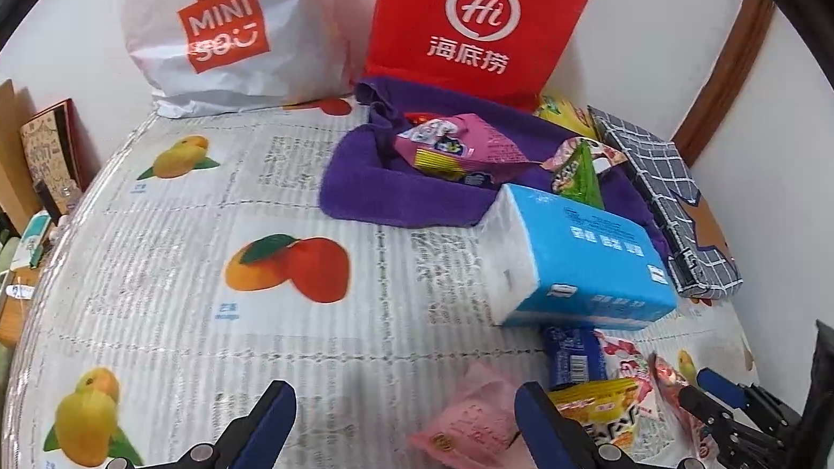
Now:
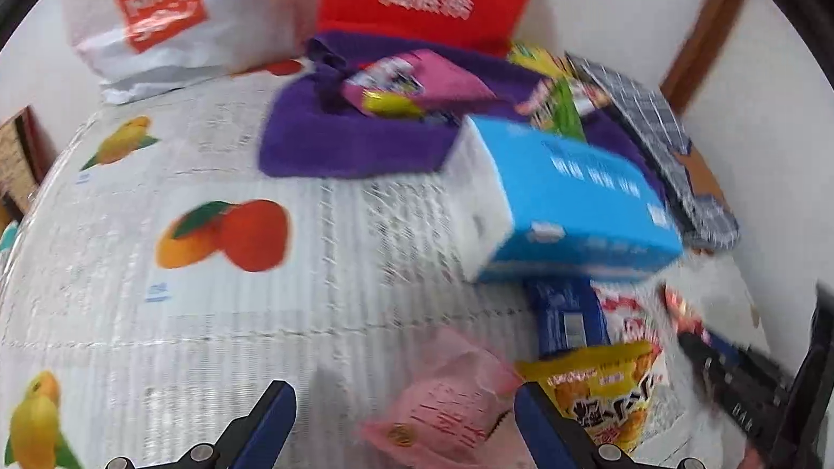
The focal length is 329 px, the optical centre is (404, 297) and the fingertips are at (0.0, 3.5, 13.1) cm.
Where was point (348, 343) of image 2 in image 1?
[399, 368]
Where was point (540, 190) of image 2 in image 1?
[559, 252]
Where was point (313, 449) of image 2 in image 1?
[367, 452]
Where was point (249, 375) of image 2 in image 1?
[314, 390]
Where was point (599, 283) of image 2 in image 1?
[603, 331]
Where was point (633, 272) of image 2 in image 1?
[632, 322]
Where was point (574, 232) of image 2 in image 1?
[585, 289]
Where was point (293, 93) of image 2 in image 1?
[351, 142]
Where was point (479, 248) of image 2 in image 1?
[507, 297]
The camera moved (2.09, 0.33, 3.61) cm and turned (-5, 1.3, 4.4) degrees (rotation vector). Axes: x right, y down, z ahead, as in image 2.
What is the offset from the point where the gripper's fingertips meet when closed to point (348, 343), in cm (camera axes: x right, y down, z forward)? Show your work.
In image 1: (399, 368)
Lens distortion: small
Without the rotation = (399, 368) rotated by (5, -1.3, -4.4) degrees = (396, 339)
Parallax in x = 396 − 348 = 48 px
Pixels from centre = 396 − 404 = -8 px
Depth = (focal length × move right − pixels from centre × move ahead) ÷ parallax = (329 × 2.09 − (-8) × 3.61) ÷ 48 = (687.61 − (-28.88)) ÷ 48 = 716.49 ÷ 48 = 14.9 cm
Right of the camera = (x − centre x) × depth ÷ focal length = (348 − 404) × 14.9 ÷ 329 = -2.5 cm
Down from the camera = (y − centre y) × depth ÷ focal length = (343 − 297) × 14.9 ÷ 329 = 2.1 cm
From the fingertips = (right, down, depth) − fingertips = (-2.5, 2.1, 14.9) − (0.0, 3.5, 13.1) = (-2.5, -1.4, 1.8) cm
Between the fingers? no
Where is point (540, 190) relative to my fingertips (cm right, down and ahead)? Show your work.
In image 1: (559, 252)
Lens distortion: too large to triangulate
Estimated depth ≈ 14.0 cm
Right of the camera ≈ 6.4 cm
Down from the camera ≈ -5.1 cm
From the fingertips = (right, down, depth) − fingertips = (6.4, -5.1, 14.0) − (0.0, 3.5, 13.1) = (6.4, -8.6, 0.9) cm
Between the fingers? no
